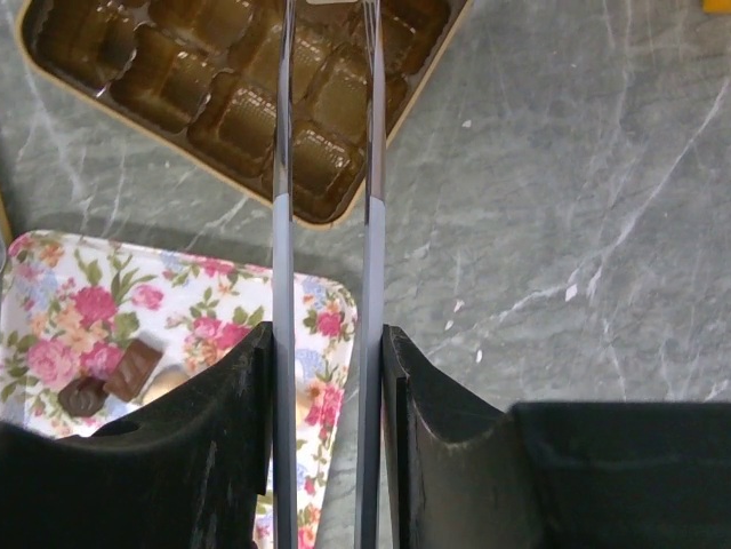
| point-to-point distance the surface at (351, 386)–the surface at (61, 187) (centimeters) | 22.2 |
| Euclidean the surface at (191, 517)–the surface at (207, 159) (centimeters) | 21.2 |
| depth at the surface at (207, 159) (centimeters) | 24.8 |
| distance camera to the surface at (191, 517) (centimeters) | 6.4 |
